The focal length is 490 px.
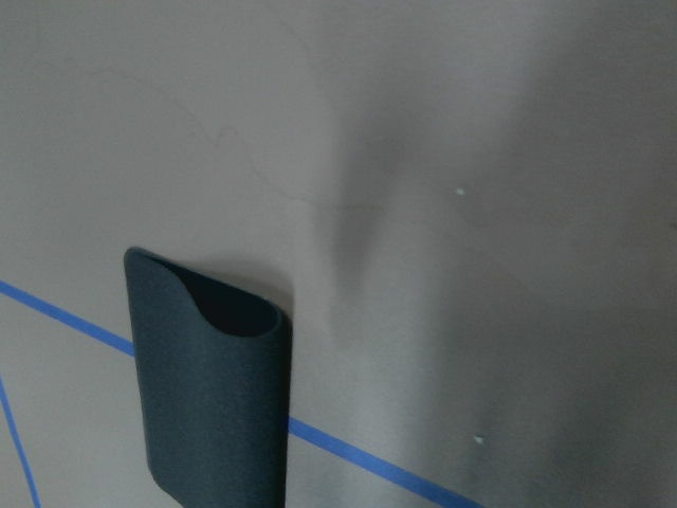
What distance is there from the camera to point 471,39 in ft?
0.455

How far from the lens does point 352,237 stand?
0.595 feet

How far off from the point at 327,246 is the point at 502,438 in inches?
3.86

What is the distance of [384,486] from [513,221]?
138 mm

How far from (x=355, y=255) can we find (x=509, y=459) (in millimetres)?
97

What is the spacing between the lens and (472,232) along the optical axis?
15.9cm

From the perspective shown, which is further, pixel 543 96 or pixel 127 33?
pixel 127 33

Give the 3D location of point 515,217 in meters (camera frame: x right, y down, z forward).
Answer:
(0.055, -0.011, 0.151)

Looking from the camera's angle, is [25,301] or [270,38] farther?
[25,301]

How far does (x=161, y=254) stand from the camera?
0.771ft

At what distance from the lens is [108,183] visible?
23.5 cm

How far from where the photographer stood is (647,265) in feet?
0.456

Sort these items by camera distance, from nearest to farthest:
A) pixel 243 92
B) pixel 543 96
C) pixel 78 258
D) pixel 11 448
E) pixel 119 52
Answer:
1. pixel 543 96
2. pixel 243 92
3. pixel 119 52
4. pixel 78 258
5. pixel 11 448

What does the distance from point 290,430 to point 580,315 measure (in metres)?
0.146

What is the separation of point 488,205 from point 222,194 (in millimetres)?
108

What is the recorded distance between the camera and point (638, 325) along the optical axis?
14.6cm

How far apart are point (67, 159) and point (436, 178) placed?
18.8 cm

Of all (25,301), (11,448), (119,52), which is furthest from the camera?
(11,448)

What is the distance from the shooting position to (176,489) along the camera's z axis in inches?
11.11

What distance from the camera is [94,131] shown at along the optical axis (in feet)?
0.740

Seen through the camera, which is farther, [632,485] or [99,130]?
[99,130]

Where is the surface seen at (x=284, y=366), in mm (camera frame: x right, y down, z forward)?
(-25, 52, 221)

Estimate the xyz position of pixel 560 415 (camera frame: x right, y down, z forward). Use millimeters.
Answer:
(77, 56, 169)
